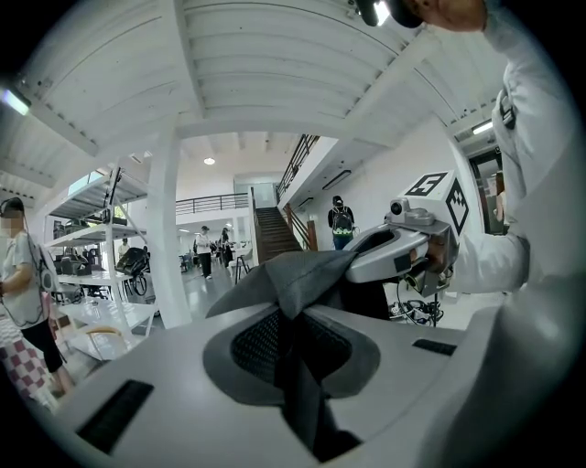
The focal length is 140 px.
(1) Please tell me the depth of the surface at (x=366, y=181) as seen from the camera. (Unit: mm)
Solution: Somewhere near 2762 millimeters.
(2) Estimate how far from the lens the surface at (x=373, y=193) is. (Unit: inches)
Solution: I'd say 104.4 inches.
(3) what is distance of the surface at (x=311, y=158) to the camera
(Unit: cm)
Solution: The camera is 257.1 centimeters from the surface at (x=311, y=158).
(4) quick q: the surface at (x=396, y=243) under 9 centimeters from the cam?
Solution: Nope.
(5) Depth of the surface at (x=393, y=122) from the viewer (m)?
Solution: Its depth is about 1.450 meters.
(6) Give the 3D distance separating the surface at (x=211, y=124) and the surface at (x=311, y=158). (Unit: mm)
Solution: It comes to 1965 millimeters.
